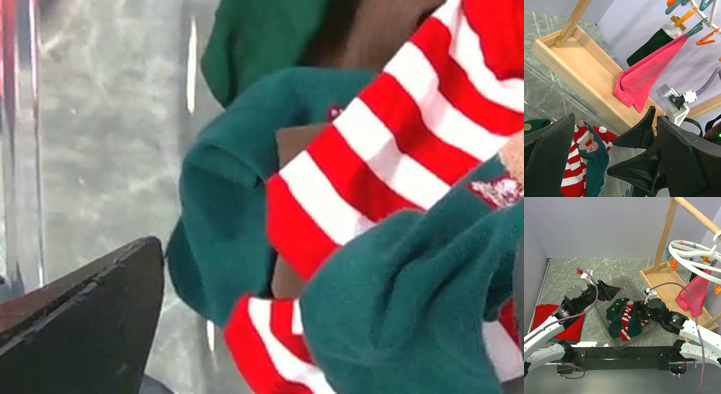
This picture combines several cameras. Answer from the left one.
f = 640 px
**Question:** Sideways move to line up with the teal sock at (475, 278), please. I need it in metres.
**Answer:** right by 0.039m

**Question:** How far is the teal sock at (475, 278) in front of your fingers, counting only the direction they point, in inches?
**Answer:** about 0.6in

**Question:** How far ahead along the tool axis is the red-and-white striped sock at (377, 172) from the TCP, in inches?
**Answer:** about 3.1in

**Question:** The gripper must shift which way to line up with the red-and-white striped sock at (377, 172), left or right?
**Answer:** right

